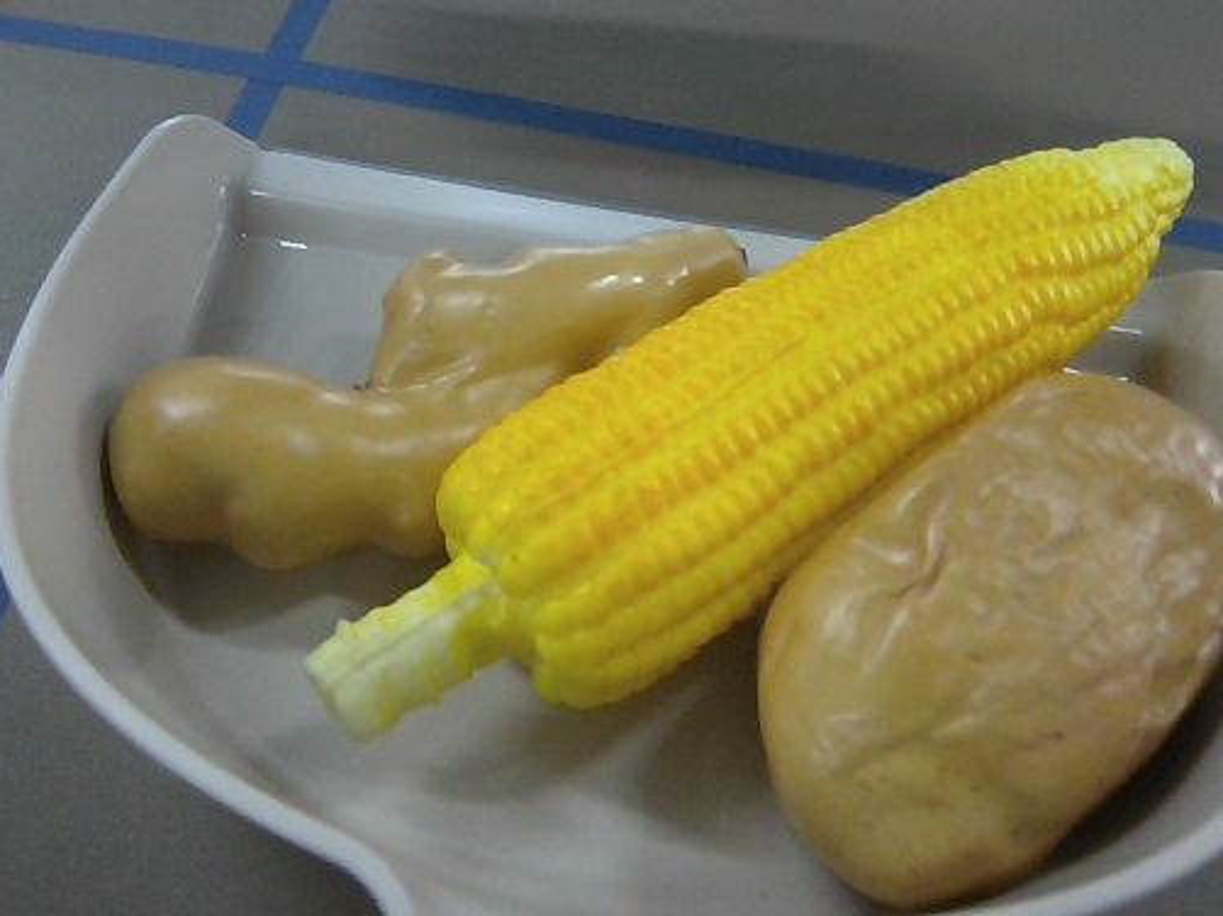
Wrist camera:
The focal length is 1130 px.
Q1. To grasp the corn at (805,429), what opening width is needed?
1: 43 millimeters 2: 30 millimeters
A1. 1

